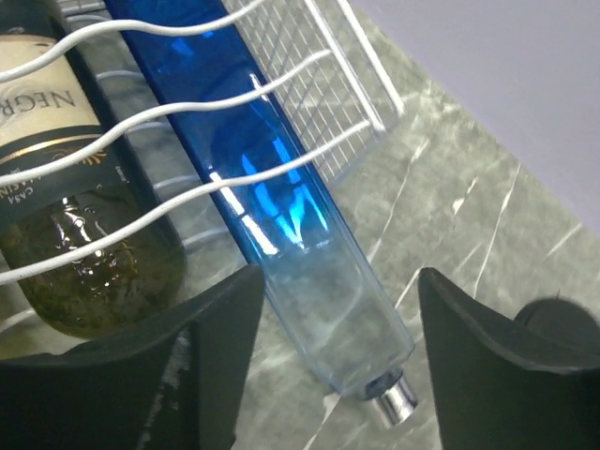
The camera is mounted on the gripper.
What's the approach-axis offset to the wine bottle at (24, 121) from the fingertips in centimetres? 6.9 centimetres.
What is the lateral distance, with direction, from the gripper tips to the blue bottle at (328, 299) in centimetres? Left 0.9 centimetres.
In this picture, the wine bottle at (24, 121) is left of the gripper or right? Left.
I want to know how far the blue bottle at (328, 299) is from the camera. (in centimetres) 23.2 centimetres.
